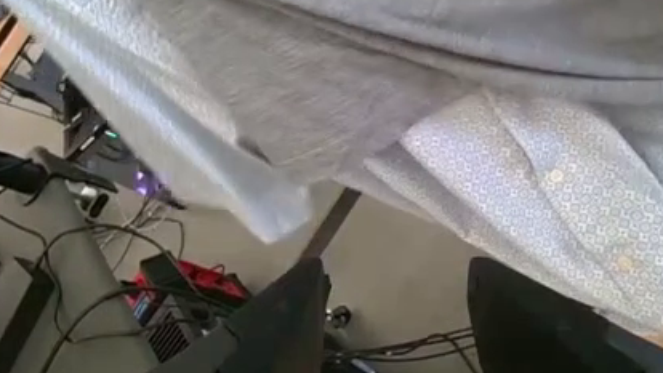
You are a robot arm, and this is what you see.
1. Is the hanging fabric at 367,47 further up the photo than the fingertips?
Yes.
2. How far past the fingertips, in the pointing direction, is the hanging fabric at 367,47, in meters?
0.228 meters forward.
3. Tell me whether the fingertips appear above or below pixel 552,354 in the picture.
Above.
